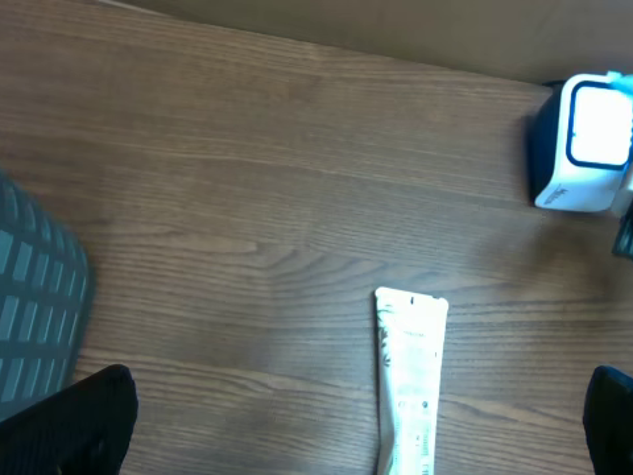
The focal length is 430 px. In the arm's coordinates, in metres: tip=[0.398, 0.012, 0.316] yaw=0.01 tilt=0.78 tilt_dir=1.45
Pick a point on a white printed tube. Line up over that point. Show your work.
White printed tube: at (412, 312)
Spot straight below the gripper: (309, 380)
Gap right in the picture ≈ 0.098 m
Gap up in the picture ≈ 0.064 m
Picture right, in the arm's axes = (cos(yaw), sin(yaw)) = (cos(0.01), sin(0.01)) = (1.000, 0.010)
Picture up, in the arm's axes = (-sin(yaw), cos(yaw)) = (-0.010, 1.000)
Move = gap right × picture right + gap up × picture up = 0.098 × (1.000, 0.010) + 0.064 × (-0.010, 1.000) = (0.097, 0.065) m
Target = tip + move = (0.398, 0.012) + (0.097, 0.065) = (0.495, 0.077) m
Distance to move = √(0.097² + 0.065²) = 0.117 m
Lined up before the move (within 0.02 m)? 0.117 ≥ 0.02, so no
